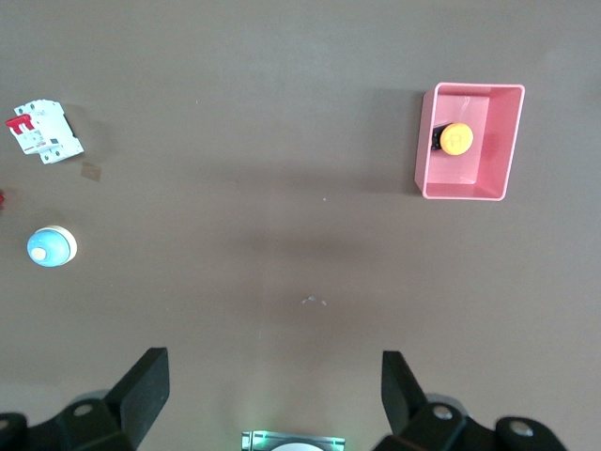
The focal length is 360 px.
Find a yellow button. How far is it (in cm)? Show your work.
Pixel: (457, 136)
Endpoints: (439, 139), (472, 139)
Apparent span = 472 - 439 = 33 px
Real span: about 4.0 cm
Distance = focal length * real span / apparent span = 360 * 4.0 / 33 = 43.6 cm
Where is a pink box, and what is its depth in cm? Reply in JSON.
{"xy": [476, 174], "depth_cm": 53.6}
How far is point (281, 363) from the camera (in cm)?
64.3
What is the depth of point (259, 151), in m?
0.532
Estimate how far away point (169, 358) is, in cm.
64.4
